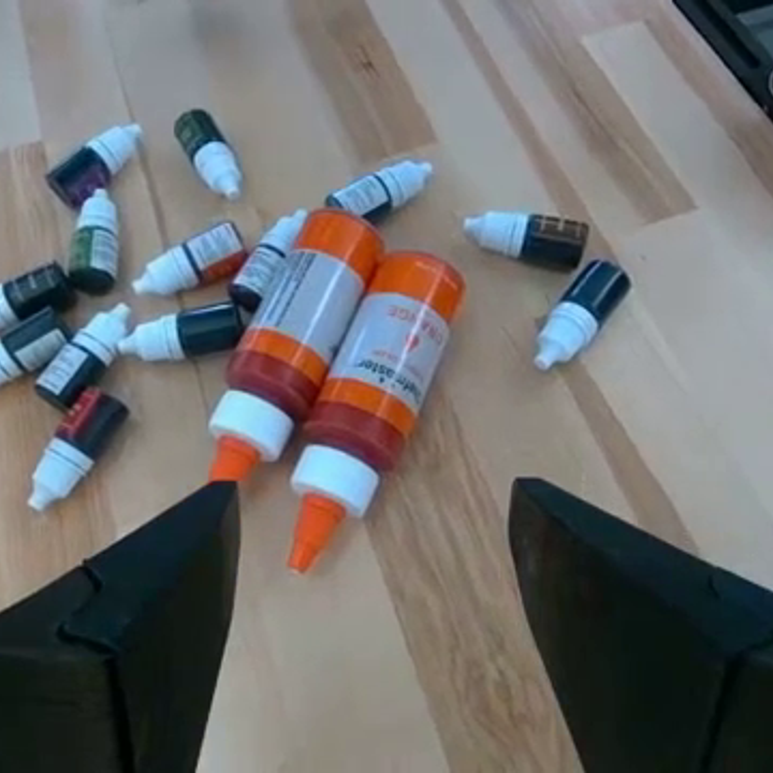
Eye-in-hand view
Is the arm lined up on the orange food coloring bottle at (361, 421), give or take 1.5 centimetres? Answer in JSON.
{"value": false}

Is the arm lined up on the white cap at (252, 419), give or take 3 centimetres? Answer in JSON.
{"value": false}

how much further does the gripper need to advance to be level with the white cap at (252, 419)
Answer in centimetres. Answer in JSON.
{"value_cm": 12.2}

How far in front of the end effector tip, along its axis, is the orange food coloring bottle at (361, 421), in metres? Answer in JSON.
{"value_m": 0.115}

